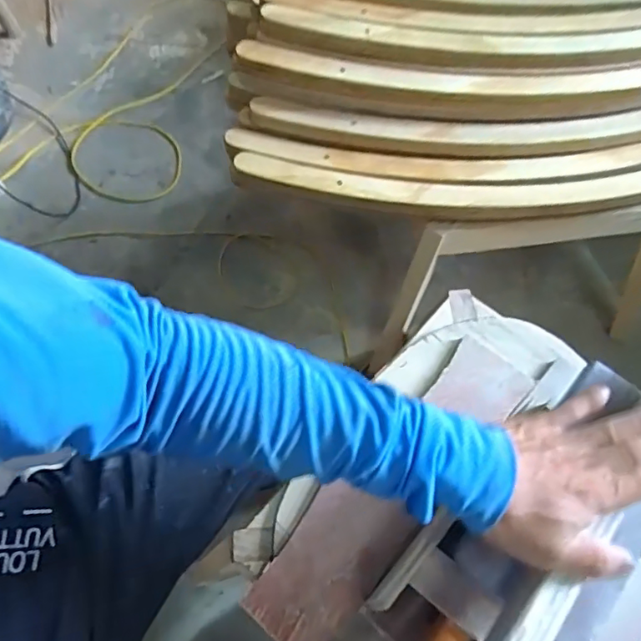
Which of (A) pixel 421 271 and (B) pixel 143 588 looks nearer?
(B) pixel 143 588

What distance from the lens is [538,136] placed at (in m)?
0.807

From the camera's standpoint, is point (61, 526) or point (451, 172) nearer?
point (61, 526)

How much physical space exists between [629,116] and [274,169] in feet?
1.876

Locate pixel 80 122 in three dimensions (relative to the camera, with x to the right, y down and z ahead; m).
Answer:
(-0.602, -0.500, 1.403)

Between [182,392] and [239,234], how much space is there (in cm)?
97.9

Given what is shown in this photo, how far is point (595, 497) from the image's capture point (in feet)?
1.148

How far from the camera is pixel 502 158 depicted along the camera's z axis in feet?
2.657

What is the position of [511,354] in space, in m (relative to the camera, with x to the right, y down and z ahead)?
(0.246, 0.043, 0.680)

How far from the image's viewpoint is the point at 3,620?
15.70 inches

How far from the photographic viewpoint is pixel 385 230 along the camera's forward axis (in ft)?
3.863

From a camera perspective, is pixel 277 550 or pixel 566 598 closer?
pixel 566 598

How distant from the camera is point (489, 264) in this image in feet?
4.057

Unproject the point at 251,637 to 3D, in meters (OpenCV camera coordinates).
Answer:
(-0.111, 0.515, 0.878)

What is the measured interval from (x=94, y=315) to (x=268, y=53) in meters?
0.629

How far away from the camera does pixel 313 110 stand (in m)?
0.812

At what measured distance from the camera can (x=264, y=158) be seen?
792 mm

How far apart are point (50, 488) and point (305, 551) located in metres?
0.251

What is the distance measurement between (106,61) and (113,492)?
142.6cm

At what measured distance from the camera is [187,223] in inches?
49.89

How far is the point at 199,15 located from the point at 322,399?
1.667 m

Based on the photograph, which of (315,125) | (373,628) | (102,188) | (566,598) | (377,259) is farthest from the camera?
(102,188)

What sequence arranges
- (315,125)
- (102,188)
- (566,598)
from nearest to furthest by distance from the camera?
(566,598) → (315,125) → (102,188)
